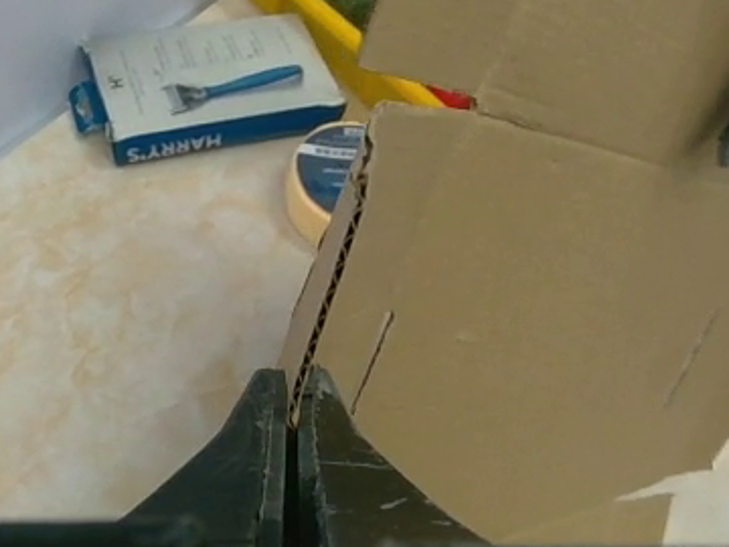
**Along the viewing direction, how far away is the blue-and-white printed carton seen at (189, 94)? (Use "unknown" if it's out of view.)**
~0.618 m

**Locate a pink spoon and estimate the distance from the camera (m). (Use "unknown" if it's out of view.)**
unknown

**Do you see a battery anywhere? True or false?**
false

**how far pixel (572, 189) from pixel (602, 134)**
~0.017 m

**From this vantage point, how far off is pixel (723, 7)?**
~0.235 m

